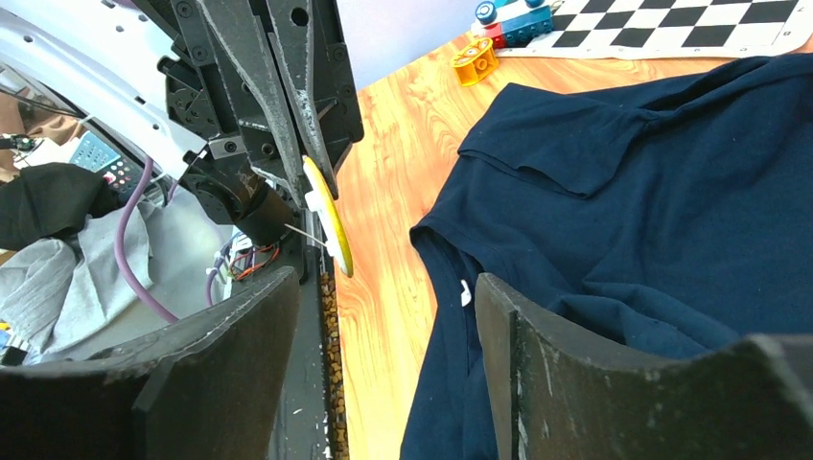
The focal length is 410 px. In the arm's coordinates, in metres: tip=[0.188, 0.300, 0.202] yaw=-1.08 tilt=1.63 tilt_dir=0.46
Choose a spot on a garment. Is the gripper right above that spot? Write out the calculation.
Garment: pixel (628, 192)
Where the gripper would land: (507, 431)
Offset right in the image ≈ 0.134 m
Offset up in the image ≈ 0.163 m
Image right, in the arm's axes = (cos(yaw), sin(yaw)) = (cos(-1.08), sin(-1.08)) = (0.471, -0.882)
Image up, in the arm's axes = (-sin(yaw), cos(yaw)) = (0.882, 0.471)
Move = offset right * image right + offset up * image up = 0.134 * (0.471, -0.882) + 0.163 * (0.882, 0.471) = (0.207, -0.041) m
Target = tip + move = (0.188, 0.300) + (0.207, -0.041) = (0.395, 0.259) m
Length of the move = sqrt(0.207^2 + (-0.041)^2) = 0.211 m
Lined up (within 0.02 m)? 0.211 >= 0.02, so no
